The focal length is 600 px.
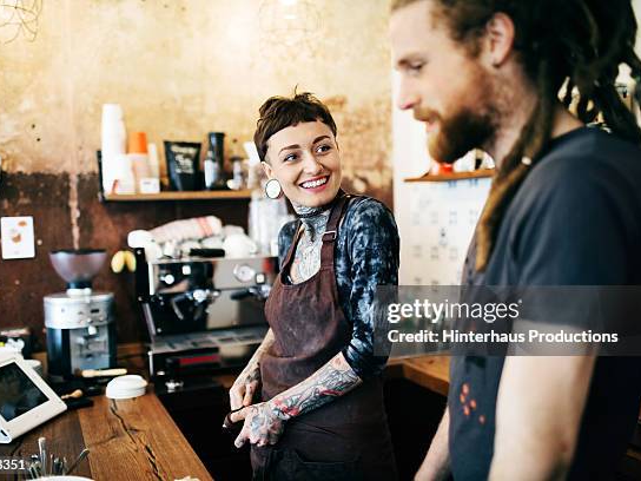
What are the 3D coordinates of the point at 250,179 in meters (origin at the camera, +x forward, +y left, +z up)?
(3.09, 0.36, 0.31)

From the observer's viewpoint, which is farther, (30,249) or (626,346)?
(30,249)

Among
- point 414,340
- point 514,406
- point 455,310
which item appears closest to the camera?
point 514,406

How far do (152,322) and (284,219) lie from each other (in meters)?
0.85

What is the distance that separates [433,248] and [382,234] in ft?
5.75

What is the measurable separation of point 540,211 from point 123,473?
1303mm

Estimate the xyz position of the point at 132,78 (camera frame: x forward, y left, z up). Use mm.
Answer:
(2995, 949, 818)

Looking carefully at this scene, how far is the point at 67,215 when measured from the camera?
9.56 ft

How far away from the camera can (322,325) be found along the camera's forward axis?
67.4 inches

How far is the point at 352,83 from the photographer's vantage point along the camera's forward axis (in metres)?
3.49

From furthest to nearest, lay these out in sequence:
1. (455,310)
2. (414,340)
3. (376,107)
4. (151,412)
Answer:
1. (376,107)
2. (414,340)
3. (151,412)
4. (455,310)

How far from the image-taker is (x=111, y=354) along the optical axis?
2522mm

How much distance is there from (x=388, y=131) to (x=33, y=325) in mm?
2221

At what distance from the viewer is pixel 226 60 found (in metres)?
3.19

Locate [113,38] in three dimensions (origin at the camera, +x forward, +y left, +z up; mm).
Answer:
(2947, 1028, 1004)

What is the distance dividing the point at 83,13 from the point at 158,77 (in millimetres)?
451

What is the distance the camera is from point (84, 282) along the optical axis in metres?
2.51

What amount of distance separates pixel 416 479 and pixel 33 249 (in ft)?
7.77

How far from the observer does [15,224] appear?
2815 millimetres

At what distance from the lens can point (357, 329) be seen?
1.60 m

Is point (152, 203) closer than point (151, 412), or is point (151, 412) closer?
point (151, 412)

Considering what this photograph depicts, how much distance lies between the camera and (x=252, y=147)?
3031 millimetres

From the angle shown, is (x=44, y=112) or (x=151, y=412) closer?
(x=151, y=412)
